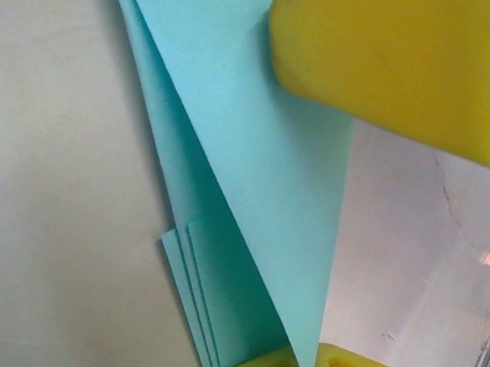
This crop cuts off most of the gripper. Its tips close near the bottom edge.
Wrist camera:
Work out how far the paper near (244, 146) is from the camera's viewpoint.
Answer:
0.071 meters
Up or down, and how much, to bring the fingers in line with the paper near (244, 146) in the wrist camera picture?
Answer:
Up: 0.052 meters
hmm, the paper near (244, 146)... left of my hand or right?
Answer:
Left
